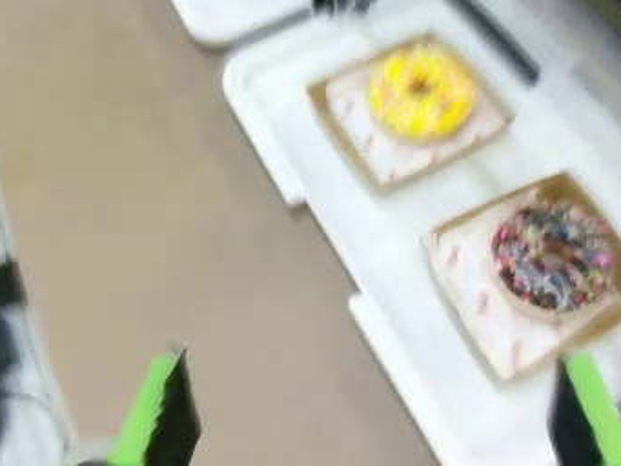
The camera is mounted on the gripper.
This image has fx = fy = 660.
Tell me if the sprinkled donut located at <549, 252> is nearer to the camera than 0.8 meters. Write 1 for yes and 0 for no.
1

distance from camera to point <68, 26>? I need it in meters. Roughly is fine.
approximately 0.70 meters

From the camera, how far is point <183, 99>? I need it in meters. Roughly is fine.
approximately 0.63 meters

